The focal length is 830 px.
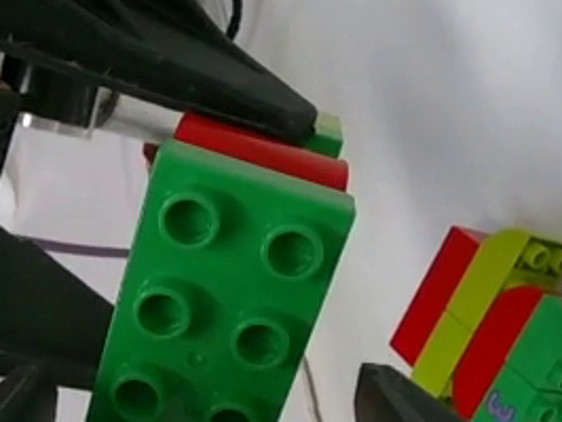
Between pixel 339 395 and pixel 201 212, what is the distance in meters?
0.340

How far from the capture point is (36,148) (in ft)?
3.009

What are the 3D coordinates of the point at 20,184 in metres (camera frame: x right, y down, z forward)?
(-0.303, -0.030, 0.948)

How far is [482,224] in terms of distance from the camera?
0.392 m

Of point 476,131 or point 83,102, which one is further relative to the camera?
point 83,102

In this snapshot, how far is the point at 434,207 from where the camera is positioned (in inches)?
16.54

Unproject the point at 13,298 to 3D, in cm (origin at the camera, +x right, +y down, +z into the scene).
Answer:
(-6.4, 2.1, 19.5)

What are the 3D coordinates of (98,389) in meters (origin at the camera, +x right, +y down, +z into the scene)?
(-0.031, 0.030, 0.136)

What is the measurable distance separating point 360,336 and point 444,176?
9.6cm

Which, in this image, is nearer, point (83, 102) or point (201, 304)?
point (201, 304)

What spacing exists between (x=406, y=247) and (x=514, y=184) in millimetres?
70

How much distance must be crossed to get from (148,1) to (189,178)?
2.93 inches

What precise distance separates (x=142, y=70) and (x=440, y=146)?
0.951ft

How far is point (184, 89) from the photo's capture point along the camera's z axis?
15.6cm

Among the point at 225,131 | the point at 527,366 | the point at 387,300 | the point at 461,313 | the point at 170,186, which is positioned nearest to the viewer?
the point at 170,186

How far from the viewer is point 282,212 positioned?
12.5cm

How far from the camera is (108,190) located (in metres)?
0.731

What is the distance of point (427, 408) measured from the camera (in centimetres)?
11.7

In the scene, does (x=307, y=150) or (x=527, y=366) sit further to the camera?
(x=527, y=366)

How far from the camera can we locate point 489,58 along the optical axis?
0.410 metres

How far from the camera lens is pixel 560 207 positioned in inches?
14.21

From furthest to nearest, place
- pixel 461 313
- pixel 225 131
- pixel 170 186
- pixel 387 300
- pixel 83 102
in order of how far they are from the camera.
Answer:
pixel 83 102, pixel 387 300, pixel 461 313, pixel 225 131, pixel 170 186

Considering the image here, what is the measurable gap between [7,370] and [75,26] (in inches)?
3.07
